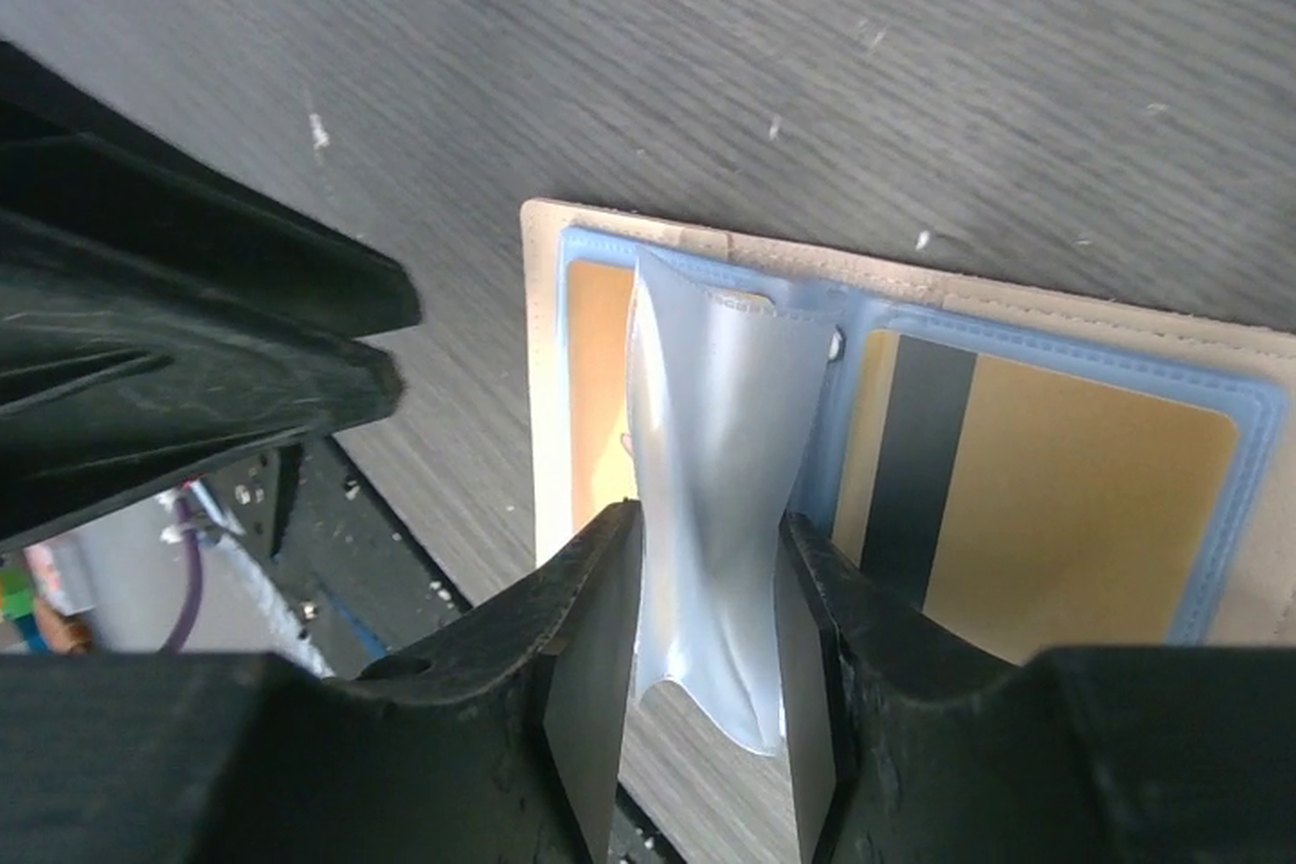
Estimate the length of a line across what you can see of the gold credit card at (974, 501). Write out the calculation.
Real span ≈ 5.5 cm
Edge pixels: (845, 469), (1196, 556)
Span in the image = √((1196 - 845)² + (556 - 469)²) = 362 px
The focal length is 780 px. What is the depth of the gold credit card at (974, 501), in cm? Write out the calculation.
Distance = focal length · real span / span in the image = 780 · 5.5 / 362 = 11.9 cm
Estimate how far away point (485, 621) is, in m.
0.090
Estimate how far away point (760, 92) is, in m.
0.138
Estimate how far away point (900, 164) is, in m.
0.126
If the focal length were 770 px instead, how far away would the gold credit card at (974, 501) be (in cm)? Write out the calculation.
Distance = focal length · real span / span in the image = 770 · 5.5 / 362 = 11.7 cm
